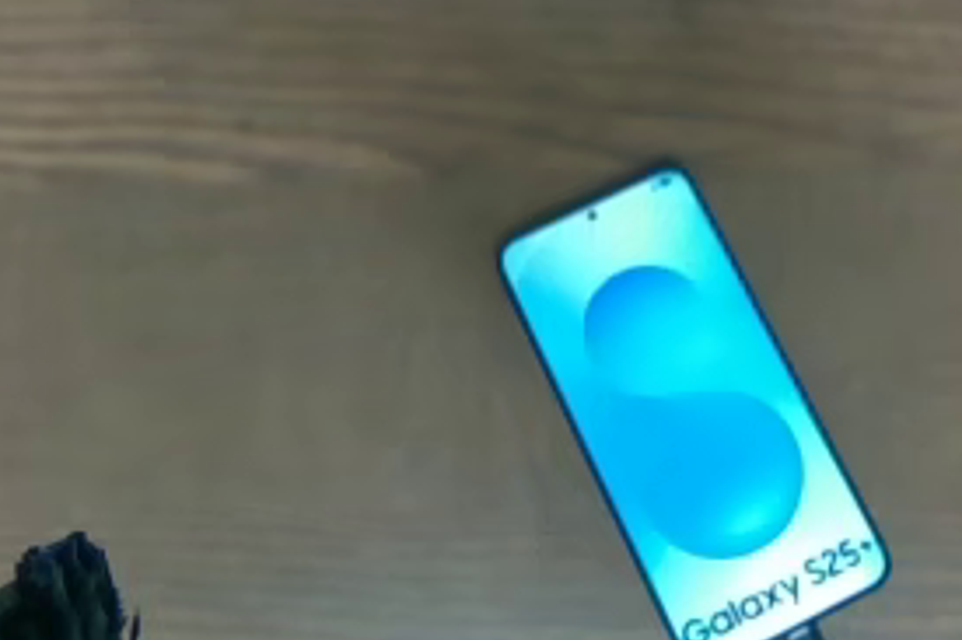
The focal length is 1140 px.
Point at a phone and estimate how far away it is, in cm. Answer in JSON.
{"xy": [757, 547], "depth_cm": 36.7}
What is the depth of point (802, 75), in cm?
42.4
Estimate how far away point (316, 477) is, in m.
0.38
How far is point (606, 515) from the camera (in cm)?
37.8
